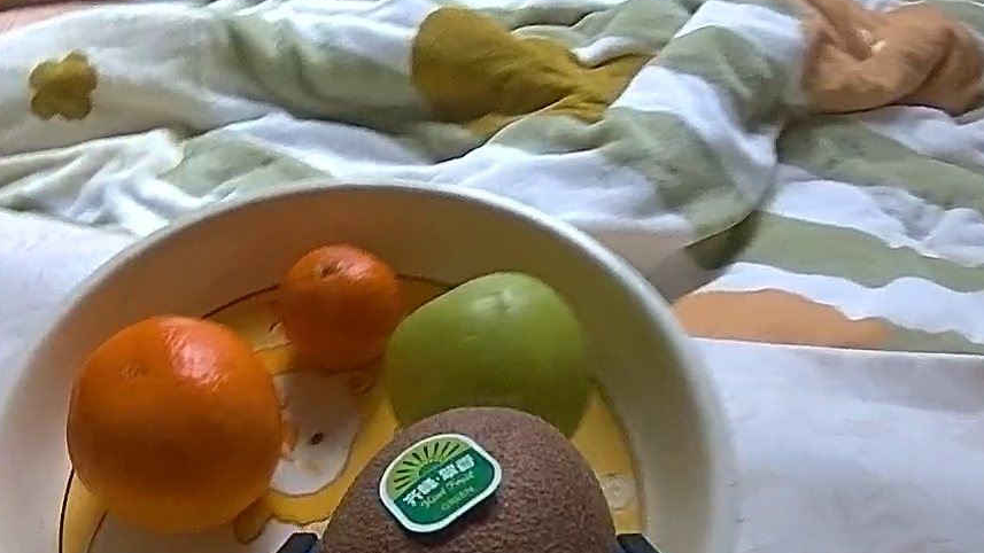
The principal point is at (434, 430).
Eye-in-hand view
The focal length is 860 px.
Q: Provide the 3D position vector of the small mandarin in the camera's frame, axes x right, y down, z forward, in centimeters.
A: [-3.2, -1.1, 23.1]
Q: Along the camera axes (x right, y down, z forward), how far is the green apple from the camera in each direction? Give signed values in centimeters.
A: [0.7, 0.1, 19.9]
